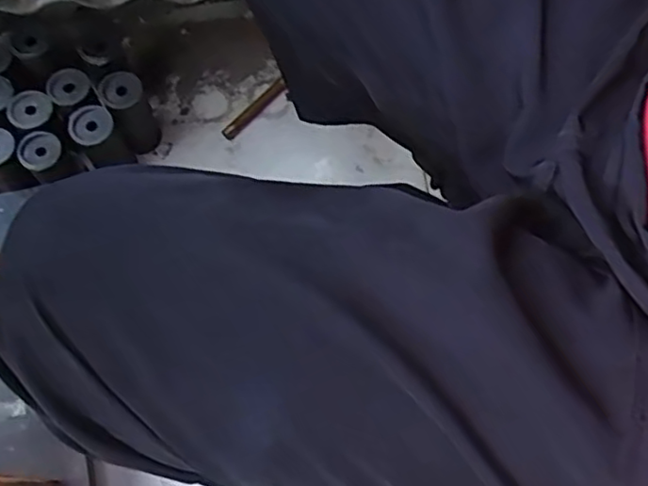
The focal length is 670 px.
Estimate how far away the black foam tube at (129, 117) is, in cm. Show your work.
Endpoints: (112, 72), (152, 151)
Actual size ≈ 9.5 cm
Size in the image = sqrt((152 - 112)^2 + (151 - 72)^2) = 89 px
Depth = focal length * actual size / size in the image = 670 * 9.5 / 89 = 71.5 cm
